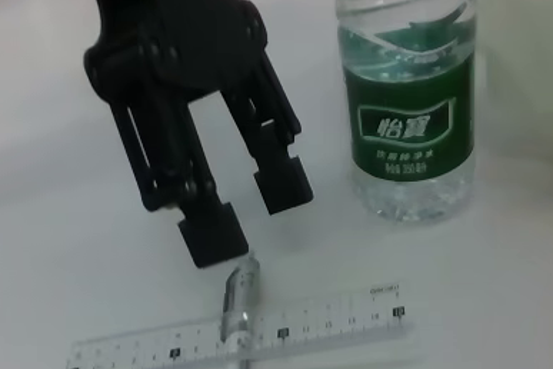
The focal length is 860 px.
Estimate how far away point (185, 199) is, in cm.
31.3
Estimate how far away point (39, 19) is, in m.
0.683
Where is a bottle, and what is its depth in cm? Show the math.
Position in the image: (406, 0)
Opposite edges: (346, 85), (473, 85)
Span in pixels = 473 - 346 = 127 px
Actual span: about 5.6 cm
Depth = focal length * actual span / span in pixels = 860 * 5.6 / 127 = 37.9 cm
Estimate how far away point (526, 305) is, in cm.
37.7
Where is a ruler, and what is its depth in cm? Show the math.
Position in the image: (307, 325)
Opposite edges: (66, 366), (404, 308)
Span in pixels = sqrt((404 - 66)^2 + (366 - 308)^2) = 343 px
Actual span: about 15.7 cm
Depth = focal length * actual span / span in pixels = 860 * 15.7 / 343 = 39.4 cm
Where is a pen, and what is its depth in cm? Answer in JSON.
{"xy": [240, 299], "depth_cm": 39.7}
